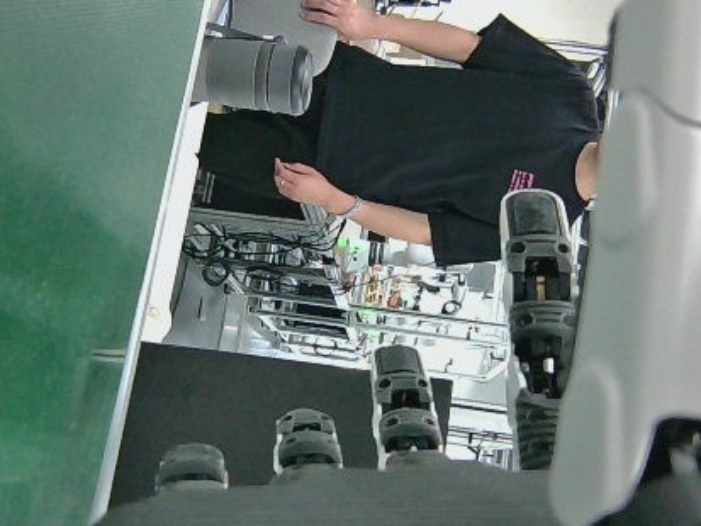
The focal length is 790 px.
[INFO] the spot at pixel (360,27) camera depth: 179.3 centimetres.
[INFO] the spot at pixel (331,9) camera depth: 173.9 centimetres.
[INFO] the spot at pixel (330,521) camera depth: 8.6 centimetres.
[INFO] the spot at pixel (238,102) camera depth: 85.2 centimetres.
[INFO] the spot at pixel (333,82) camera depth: 187.9 centimetres.
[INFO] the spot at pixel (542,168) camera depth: 187.8 centimetres.
